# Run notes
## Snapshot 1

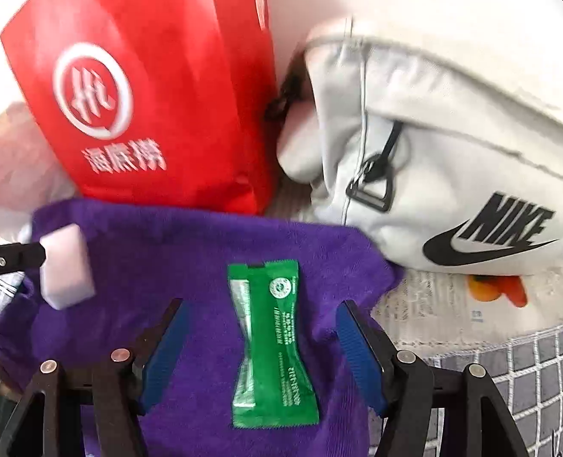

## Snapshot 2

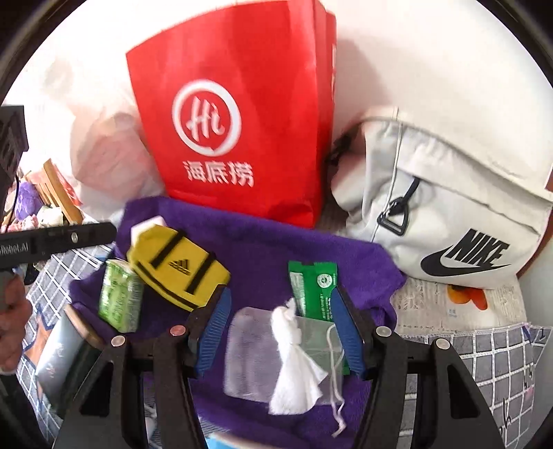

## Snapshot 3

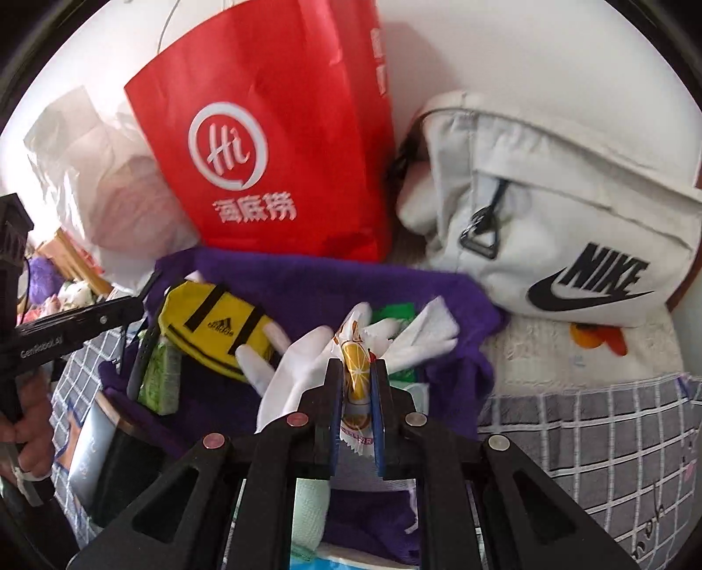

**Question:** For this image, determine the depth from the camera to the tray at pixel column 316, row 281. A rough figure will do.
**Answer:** roughly 10in

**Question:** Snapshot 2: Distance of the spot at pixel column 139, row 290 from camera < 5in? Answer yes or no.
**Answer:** no

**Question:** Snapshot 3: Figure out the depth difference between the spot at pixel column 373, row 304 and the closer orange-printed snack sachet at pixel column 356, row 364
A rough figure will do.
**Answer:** roughly 5in

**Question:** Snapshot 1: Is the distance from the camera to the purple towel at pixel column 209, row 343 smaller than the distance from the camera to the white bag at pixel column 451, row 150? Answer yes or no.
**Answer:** no

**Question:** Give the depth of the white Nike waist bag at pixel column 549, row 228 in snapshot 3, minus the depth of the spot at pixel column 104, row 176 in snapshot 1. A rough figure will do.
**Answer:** -2in

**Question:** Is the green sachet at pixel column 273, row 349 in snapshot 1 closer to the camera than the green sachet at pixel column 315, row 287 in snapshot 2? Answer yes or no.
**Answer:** yes

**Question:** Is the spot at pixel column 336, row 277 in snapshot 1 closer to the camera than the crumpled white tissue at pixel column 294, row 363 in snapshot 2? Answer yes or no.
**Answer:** no

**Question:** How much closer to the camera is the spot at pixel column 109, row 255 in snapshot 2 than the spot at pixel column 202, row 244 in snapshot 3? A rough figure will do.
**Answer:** 4in

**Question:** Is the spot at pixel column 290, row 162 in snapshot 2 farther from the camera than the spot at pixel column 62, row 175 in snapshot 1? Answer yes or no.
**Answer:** no

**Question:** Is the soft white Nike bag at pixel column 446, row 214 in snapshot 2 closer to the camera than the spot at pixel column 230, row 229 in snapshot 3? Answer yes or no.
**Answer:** yes

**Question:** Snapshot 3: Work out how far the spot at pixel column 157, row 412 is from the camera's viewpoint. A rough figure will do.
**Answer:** roughly 7in

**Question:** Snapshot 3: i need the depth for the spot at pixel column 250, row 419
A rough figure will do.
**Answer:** roughly 7in

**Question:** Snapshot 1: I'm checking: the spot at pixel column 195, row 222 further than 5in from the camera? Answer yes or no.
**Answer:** yes

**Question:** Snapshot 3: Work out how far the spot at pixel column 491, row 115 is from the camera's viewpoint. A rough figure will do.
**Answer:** roughly 5in

